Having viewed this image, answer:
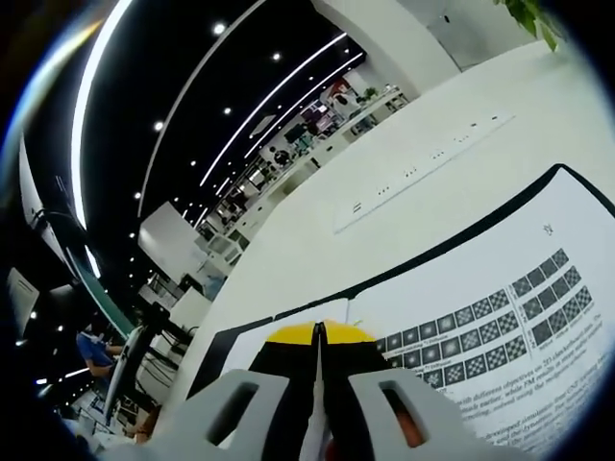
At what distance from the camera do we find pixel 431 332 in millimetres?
78

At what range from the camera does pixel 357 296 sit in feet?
0.45

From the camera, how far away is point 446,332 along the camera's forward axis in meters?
0.07

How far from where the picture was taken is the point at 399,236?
0.544 ft

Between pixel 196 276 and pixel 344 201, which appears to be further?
pixel 196 276

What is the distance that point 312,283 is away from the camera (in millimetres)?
214

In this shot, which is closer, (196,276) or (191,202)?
(196,276)

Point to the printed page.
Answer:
[500, 327]

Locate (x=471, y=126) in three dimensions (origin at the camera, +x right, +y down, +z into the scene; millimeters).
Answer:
(215, -150, 186)

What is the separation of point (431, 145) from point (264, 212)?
2.39m

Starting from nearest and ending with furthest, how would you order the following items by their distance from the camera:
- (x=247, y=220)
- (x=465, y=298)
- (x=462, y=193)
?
(x=465, y=298) → (x=462, y=193) → (x=247, y=220)

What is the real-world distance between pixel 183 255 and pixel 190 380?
14.445 feet

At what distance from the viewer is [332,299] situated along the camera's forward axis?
0.17 metres

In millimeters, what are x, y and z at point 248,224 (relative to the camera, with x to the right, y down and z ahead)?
(-893, -148, 2635)

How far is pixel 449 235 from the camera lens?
4.69 inches

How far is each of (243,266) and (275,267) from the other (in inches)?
9.36

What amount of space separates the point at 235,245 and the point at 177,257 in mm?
1935

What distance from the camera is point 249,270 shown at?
1.518 feet
